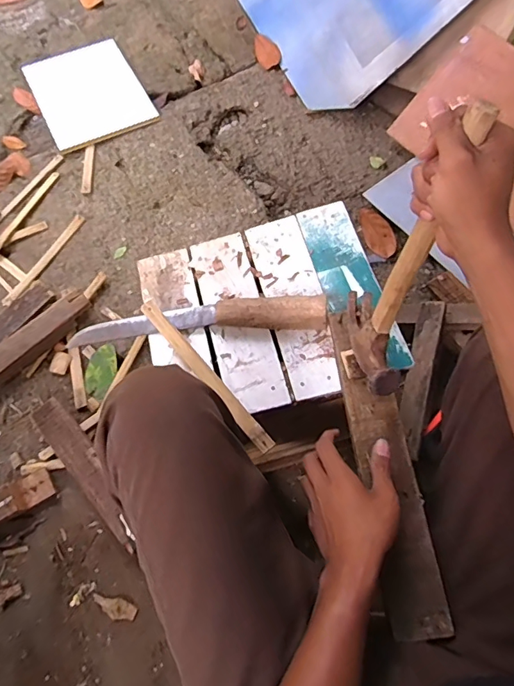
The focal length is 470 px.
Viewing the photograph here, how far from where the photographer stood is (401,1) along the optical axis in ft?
3.808

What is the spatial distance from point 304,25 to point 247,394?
1.220 m

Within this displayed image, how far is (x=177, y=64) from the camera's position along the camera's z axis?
142.2 cm

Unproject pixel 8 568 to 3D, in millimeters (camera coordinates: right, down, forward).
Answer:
(-467, 423, 882)

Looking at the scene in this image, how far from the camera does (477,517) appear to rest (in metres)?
0.478

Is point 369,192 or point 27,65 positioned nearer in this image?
point 369,192

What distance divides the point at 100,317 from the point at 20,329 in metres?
0.166

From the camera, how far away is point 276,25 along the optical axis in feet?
4.596

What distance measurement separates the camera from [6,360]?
0.968 metres

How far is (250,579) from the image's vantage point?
0.421m

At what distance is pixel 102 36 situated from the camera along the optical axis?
147.7 cm

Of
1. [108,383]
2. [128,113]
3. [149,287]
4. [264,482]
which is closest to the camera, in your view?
[264,482]

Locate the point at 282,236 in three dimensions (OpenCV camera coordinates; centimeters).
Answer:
(3.9, -16.2, 71.8)

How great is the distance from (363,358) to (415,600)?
25.7 centimetres

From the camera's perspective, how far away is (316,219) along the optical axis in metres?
0.724

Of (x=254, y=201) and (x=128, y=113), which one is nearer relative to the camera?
(x=254, y=201)

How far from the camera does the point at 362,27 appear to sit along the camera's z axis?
4.031 feet

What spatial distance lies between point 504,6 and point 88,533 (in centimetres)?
147.6

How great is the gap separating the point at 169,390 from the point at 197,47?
54.08 inches

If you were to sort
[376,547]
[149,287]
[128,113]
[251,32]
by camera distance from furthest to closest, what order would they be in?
1. [251,32]
2. [128,113]
3. [149,287]
4. [376,547]

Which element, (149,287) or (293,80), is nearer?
(149,287)

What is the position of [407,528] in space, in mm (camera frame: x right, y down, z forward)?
(164, 202, 511)

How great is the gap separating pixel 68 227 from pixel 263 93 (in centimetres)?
67.2
